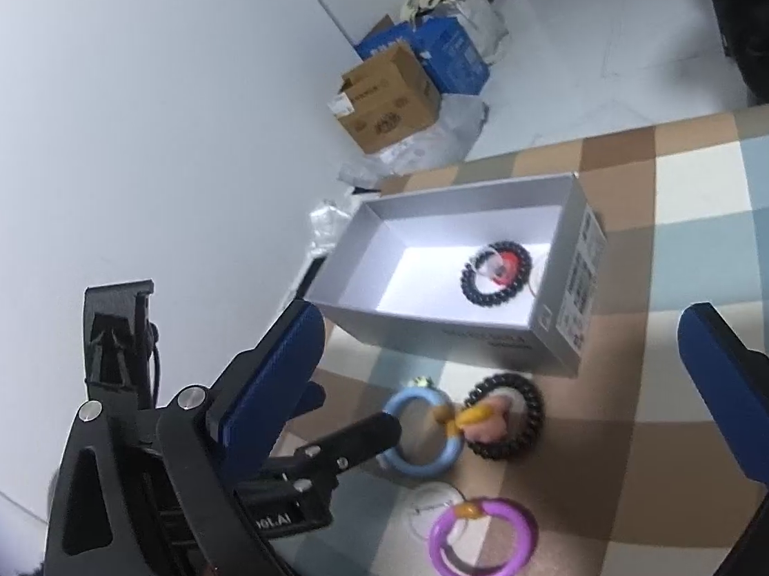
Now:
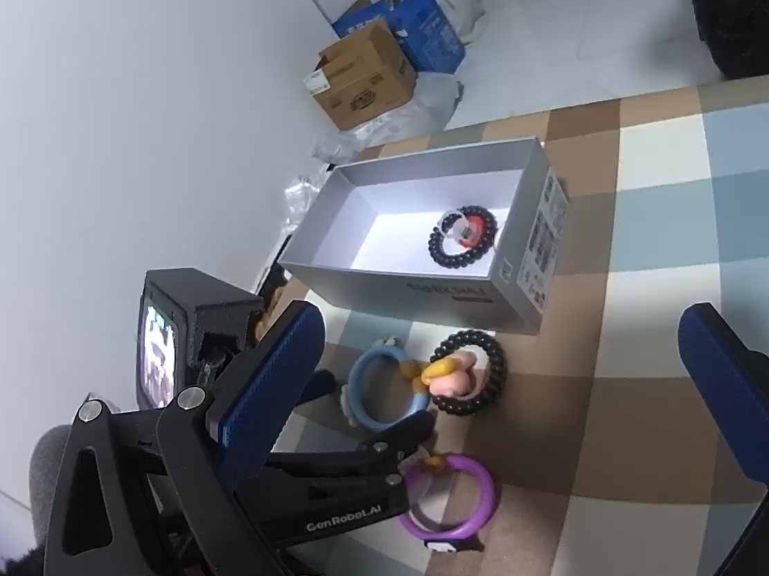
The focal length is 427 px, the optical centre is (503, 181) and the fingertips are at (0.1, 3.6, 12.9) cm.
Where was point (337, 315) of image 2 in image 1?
[366, 352]
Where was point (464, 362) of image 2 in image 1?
[500, 407]
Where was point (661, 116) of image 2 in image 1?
[698, 144]
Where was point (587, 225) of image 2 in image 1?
[625, 262]
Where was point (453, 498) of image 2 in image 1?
[488, 543]
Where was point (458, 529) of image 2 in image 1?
[494, 574]
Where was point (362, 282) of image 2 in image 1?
[394, 323]
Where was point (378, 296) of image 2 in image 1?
[409, 336]
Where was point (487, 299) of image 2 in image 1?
[526, 345]
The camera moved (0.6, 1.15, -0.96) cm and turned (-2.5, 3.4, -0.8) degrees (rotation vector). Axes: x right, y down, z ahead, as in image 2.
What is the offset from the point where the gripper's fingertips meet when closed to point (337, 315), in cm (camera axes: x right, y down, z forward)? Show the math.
In image 1: (366, 352)
Lens distortion: too large to triangulate
Depth by eye ~ 29.9 cm
Right of the camera ~ -12.8 cm
Down from the camera ~ 10.3 cm
Offset = (right, down, depth) - fingertips = (-12.8, 10.3, 29.9) - (0.1, 3.6, 12.9) = (-12.9, 6.7, 17.0) cm
If I closed now, would that point be between the fingertips? no
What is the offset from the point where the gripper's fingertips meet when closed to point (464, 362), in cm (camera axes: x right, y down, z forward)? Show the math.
In image 1: (500, 407)
Lens distortion: too large to triangulate
Depth by eye ~ 21.5 cm
Right of the camera ~ -2.1 cm
Down from the camera ~ 9.8 cm
Offset = (right, down, depth) - fingertips = (-2.1, 9.8, 21.5) - (0.1, 3.6, 12.9) = (-2.2, 6.2, 8.6) cm
If I closed now, would that point be between the fingertips? no
